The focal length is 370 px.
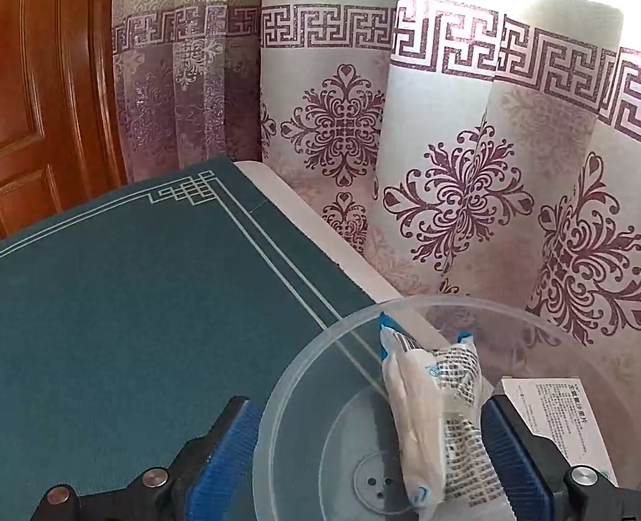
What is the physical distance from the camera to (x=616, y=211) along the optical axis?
0.16m

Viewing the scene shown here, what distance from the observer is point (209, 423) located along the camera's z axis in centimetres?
19.5

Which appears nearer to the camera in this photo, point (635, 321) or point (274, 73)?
point (635, 321)

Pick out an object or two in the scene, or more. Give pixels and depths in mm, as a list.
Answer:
- patterned curtain (552, 190): 245 mm
- white plastic packet (439, 433): 149 mm
- green table mat (85, 336): 239 mm

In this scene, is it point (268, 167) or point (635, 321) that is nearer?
point (635, 321)

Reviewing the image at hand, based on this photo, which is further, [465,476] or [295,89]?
[295,89]

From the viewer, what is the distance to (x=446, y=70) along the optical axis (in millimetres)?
198

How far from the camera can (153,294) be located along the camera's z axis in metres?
0.28

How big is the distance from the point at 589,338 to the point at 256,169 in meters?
0.40

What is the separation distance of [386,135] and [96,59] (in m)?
0.80

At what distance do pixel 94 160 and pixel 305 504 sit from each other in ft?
2.97

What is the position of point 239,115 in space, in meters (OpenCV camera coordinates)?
(-0.118, -0.203, 0.490)

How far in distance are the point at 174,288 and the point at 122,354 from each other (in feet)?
0.23

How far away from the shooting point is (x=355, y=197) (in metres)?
0.46

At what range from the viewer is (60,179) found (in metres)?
0.74

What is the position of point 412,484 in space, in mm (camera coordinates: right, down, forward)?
(39, 99, 141)

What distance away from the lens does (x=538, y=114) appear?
23.1 centimetres

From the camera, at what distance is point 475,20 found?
17.8 centimetres
